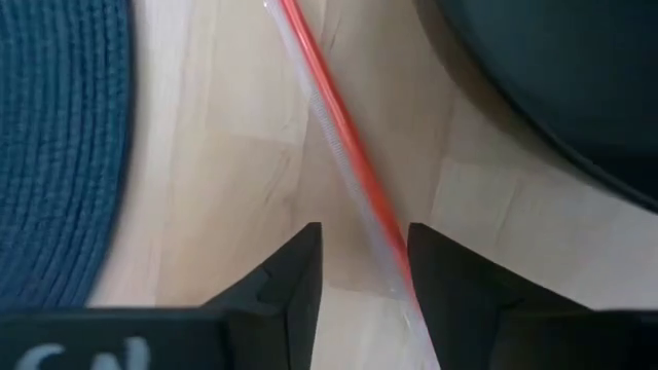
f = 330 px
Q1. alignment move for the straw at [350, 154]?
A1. The horizontal and vertical correction to target the straw at [350, 154] is 0.2 cm to the left and 2.1 cm up.

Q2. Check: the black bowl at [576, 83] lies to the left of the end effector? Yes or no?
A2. no

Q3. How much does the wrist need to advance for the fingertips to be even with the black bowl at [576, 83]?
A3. Counting only the direction the gripper points, the black bowl at [576, 83] is ahead of the jaw tips by 2.2 cm.

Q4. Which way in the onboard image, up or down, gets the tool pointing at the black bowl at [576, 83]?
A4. Going by the hand-eye camera, the hand must shift toward the black bowl at [576, 83] up.

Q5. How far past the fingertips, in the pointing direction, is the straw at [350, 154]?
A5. Projected onto the approach axis, the distance from the fingertips to the straw at [350, 154] comes to 2.6 cm.

